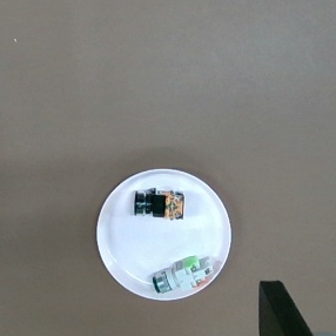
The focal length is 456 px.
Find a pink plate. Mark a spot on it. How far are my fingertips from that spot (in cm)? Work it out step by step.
Where the fingertips would meet: pixel (125, 291), depth ≈ 16.4 cm
Pink plate: pixel (118, 242), depth ≈ 64.0 cm
Forward = object depth − fingertip depth = 64.0 − 16.4 = 47.6 cm
Right of the fingertips ≈ -4.2 cm
Down from the fingertips ≈ 10.4 cm
Total distance = √(forward² + right² + down²) = √(47.6² + (-4.2)² + 10.4²) = 48.9 cm
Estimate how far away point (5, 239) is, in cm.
65.2
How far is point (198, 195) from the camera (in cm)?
63.0
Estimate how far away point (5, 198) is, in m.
0.649
